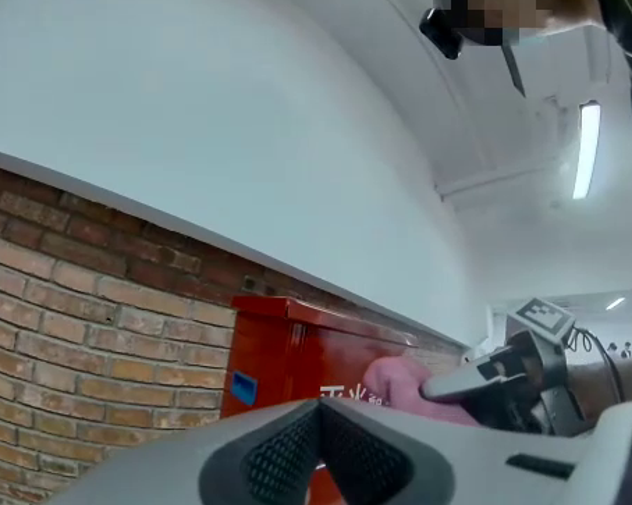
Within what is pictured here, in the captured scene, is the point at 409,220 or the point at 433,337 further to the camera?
the point at 433,337

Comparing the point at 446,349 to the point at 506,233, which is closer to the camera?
the point at 446,349

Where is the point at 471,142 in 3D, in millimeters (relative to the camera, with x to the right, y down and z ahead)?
(1540, -1182, 1789)

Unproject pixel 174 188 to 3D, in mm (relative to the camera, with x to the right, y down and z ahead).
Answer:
(-300, -149, 404)

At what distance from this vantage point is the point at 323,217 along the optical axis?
70.3cm

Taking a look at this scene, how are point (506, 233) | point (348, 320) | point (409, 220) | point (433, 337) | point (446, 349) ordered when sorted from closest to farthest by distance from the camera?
1. point (348, 320)
2. point (409, 220)
3. point (433, 337)
4. point (446, 349)
5. point (506, 233)

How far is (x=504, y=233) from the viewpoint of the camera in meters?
2.56

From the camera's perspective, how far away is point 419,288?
1.17 meters

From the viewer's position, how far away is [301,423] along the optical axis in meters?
0.08

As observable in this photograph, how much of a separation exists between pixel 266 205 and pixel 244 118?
0.928 ft

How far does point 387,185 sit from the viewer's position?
1129 millimetres

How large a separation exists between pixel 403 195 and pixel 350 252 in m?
0.74

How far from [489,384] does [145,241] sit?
0.69m

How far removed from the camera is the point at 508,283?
2438 millimetres

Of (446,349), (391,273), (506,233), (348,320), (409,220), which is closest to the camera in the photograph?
(348,320)

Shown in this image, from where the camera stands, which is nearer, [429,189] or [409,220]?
[409,220]

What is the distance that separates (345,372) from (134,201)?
0.50 m

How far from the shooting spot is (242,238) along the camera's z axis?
0.49 meters

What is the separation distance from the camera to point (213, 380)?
46.7cm

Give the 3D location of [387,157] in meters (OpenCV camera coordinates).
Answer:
(0.432, -0.592, 1.235)

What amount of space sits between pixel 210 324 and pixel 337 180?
0.67 metres

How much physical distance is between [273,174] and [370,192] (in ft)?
1.76

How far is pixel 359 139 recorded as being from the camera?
1.04 m
